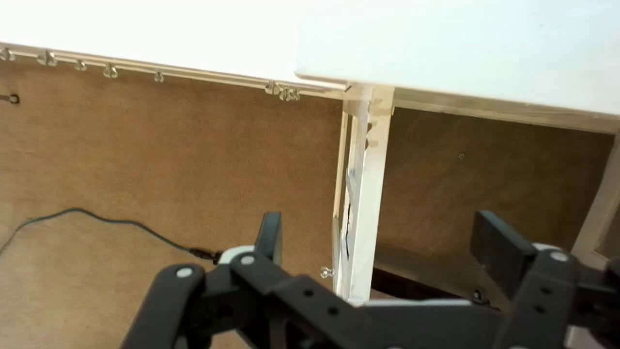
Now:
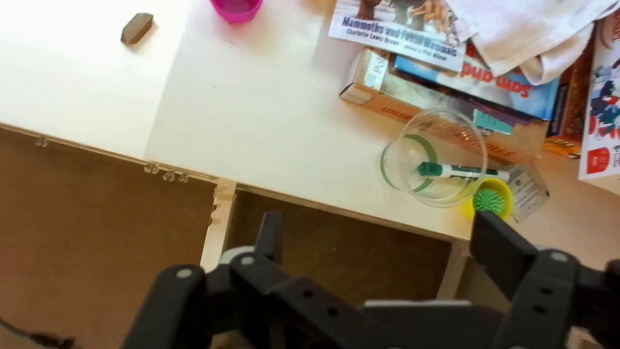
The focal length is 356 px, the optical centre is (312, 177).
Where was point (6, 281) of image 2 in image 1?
[160, 206]
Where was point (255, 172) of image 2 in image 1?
[442, 74]
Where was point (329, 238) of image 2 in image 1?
[455, 144]
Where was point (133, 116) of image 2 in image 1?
[253, 27]
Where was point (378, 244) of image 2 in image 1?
[515, 145]
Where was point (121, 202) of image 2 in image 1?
[238, 128]
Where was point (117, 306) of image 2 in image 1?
[252, 223]
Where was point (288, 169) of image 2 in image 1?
[492, 62]
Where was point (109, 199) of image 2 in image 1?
[226, 126]
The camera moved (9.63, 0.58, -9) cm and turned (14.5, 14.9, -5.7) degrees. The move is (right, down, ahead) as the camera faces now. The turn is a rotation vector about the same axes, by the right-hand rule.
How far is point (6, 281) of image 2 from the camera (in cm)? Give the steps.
In image 1: (160, 206)
Lens distortion: small
Corrected for the turn = (160, 206) rotated by (-14.5, -14.9, 5.7) degrees = (12, 290)
Shift in y = 290 − 281 = 9 px, too small to triangulate
Depth by eye ≈ 127.4 cm
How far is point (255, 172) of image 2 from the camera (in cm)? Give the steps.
In image 1: (442, 74)
Lens distortion: small
Corrected for the turn = (442, 74) rotated by (-14.5, -14.9, 5.7) degrees = (346, 178)
Shift in x = 346 − 255 = 91 px
Pixels from centre = 346 − 312 = 34 px
Depth = (focal length × move right − pixels from centre × move ahead) ÷ shift = (356 × 9.63 − 34 × (-9)) ÷ 91 = (3428.28 − (-306)) ÷ 91 = 3734.28 ÷ 91 = 41.0 cm
